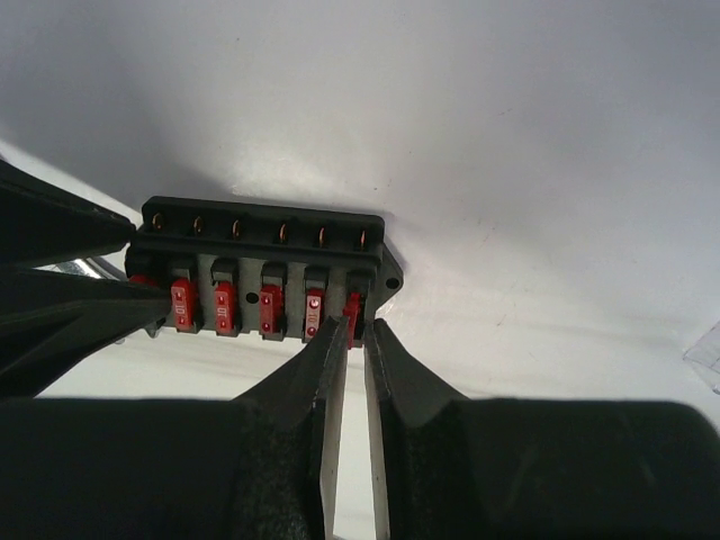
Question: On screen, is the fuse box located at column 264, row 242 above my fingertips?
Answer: yes

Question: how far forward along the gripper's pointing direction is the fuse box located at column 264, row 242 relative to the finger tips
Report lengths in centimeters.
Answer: 2.8 centimeters

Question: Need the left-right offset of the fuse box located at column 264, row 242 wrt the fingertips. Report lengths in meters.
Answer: left 0.030 meters

